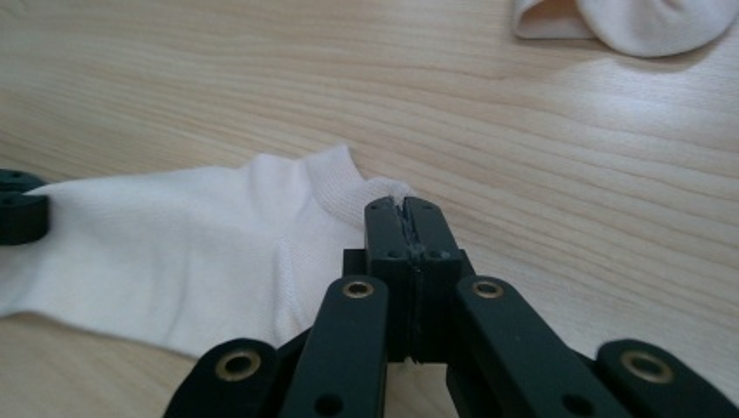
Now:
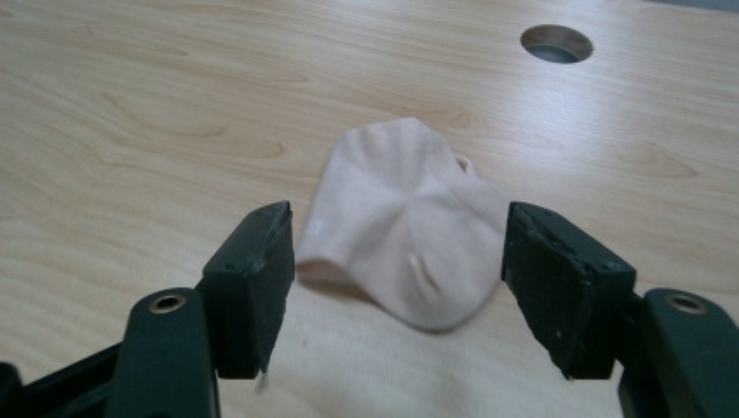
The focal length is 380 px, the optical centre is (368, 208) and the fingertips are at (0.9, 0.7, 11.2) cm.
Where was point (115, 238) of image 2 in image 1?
[332, 34]
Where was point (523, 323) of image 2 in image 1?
out of view
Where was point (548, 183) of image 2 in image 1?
out of view
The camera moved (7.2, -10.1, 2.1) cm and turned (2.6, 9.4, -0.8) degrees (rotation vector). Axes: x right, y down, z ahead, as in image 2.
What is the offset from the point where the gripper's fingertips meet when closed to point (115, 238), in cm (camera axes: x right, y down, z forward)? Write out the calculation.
Match in image 1: (332, 34)
Lens distortion: small
Corrected for the turn = (332, 34) rotated by (-2.6, -9.4, 0.8) degrees = (271, 49)
Disparity in y = 49 - 238 = -189 px
Pixels from centre = 49 - 208 = -159 px
Depth = (focal length * move down - pixels from centre * move ahead) / disparity = (380 * (-10.1) - (-159) * 2.1) / (-189) = (-3838 - (-333.9)) / (-189) = -3504.1 / (-189) = 18.5 cm
Right of the camera = (x - centre x) * depth / focal length = (115 - 368) * 18.5 / 380 = -12.3 cm
Down from the camera = (y - centre y) * depth / focal length = (238 - 208) * 18.5 / 380 = 1.5 cm
From the fingertips = (right, down, depth) - fingertips = (-12.3, 1.5, 18.5) - (0.9, 0.7, 11.2) = (-13.2, 0.8, 7.3) cm
Between the fingers? no
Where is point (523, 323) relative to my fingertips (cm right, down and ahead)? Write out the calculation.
Match in image 1: out of view, so can't triangulate
Depth by eye: about 15.5 cm
Right of the camera = (x - centre x) * depth / focal length = (523 - 368) * 15.5 / 380 = 6.3 cm
Down from the camera = (y - centre y) * depth / focal length = (323 - 208) * 15.5 / 380 = 4.7 cm
From the fingertips = (right, down, depth) - fingertips = (6.3, 4.7, 15.5) - (0.9, 0.7, 11.2) = (5.4, 4.0, 4.3) cm
Between the fingers? no
